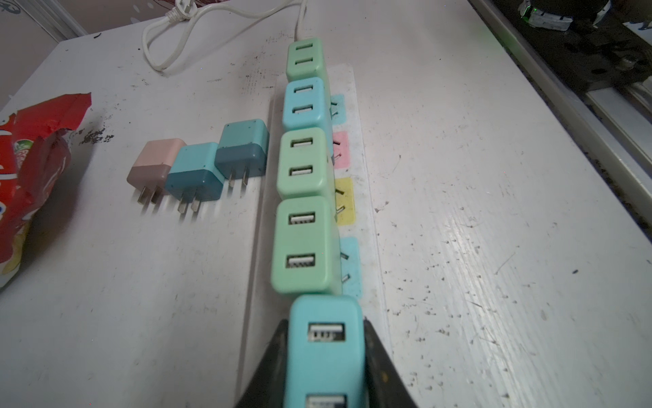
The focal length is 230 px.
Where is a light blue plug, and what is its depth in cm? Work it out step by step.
Pixel: (324, 376)
Edge pixels: (288, 351), (364, 351)
Size in the image = 364 - 288 = 76 px
Physical size: about 2.5 cm
Depth = focal length * physical size / size in the image = 230 * 2.5 / 76 = 7.6 cm
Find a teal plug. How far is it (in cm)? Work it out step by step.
Pixel: (195, 180)
Edge pixels: (187, 146), (199, 205)
Size in the image = sqrt((199 - 187)^2 + (205 - 146)^2) = 60 px
Physical size: about 5.2 cm
Depth = focal length * physical size / size in the image = 230 * 5.2 / 60 = 19.9 cm
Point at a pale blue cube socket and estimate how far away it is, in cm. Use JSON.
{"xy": [306, 112], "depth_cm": 13.5}
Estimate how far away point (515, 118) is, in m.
0.200
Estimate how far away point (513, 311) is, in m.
0.137
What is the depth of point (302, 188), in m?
0.112
